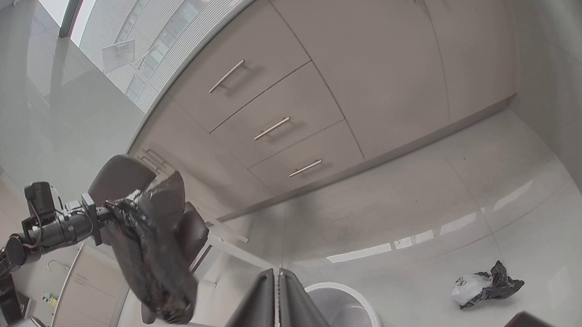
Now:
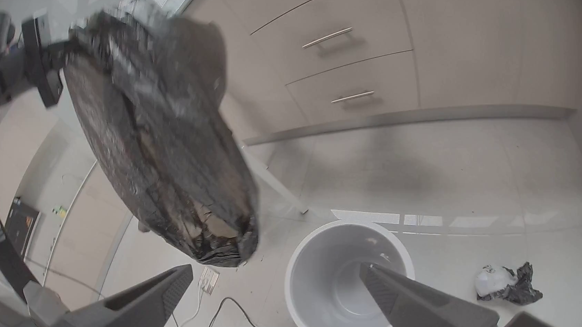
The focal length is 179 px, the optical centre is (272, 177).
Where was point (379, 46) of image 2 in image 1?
[316, 124]
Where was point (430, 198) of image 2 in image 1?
[393, 235]
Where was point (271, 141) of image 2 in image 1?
[247, 213]
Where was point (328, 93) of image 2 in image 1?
[284, 168]
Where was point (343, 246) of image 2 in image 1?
[323, 302]
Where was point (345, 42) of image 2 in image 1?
[288, 128]
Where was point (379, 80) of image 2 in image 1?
[324, 149]
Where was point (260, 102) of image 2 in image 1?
[229, 185]
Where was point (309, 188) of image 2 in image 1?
[289, 252]
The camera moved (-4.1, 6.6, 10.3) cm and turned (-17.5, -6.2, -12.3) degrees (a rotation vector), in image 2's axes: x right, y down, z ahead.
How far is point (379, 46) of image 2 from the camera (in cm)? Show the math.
Same point in image 1: (316, 124)
Lens distortion: too large to triangulate
Estimated depth ≈ 38.8 cm
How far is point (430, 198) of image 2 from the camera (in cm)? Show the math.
Same point in image 1: (393, 235)
Lens distortion: too large to triangulate
Estimated depth ≈ 43.7 cm
